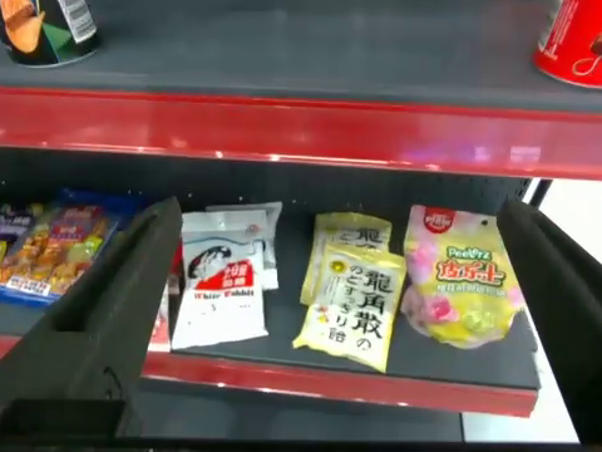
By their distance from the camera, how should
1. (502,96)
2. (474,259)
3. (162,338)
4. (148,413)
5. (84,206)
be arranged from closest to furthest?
(502,96)
(474,259)
(162,338)
(84,206)
(148,413)

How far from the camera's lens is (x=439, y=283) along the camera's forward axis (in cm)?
53.8

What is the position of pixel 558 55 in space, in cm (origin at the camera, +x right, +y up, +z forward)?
(16.2, 10.7, 25.5)

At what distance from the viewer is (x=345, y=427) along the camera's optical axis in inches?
35.54

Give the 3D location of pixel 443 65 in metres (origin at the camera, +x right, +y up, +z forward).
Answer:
(0.097, 0.108, 0.277)

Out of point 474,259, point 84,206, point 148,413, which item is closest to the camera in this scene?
point 474,259

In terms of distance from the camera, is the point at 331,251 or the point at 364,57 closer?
the point at 364,57

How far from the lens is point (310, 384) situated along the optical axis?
0.594m

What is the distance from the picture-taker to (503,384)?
563mm

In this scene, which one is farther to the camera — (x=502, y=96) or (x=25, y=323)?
(x=25, y=323)

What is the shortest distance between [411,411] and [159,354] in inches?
23.54

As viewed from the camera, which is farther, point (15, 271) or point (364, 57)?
point (15, 271)

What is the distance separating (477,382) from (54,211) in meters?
0.752

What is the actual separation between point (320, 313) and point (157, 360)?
0.249 meters

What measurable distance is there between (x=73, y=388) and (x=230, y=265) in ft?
1.907

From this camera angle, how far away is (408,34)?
31.9 centimetres

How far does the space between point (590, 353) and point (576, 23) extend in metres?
0.237

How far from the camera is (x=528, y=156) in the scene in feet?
0.830

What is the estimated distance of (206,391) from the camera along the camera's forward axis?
94.9cm

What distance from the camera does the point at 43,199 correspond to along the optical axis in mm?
829

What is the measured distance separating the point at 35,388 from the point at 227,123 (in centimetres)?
21.5

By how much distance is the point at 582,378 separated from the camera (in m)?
0.086

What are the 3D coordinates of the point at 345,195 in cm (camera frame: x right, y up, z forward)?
(8.0, 5.4, 73.3)
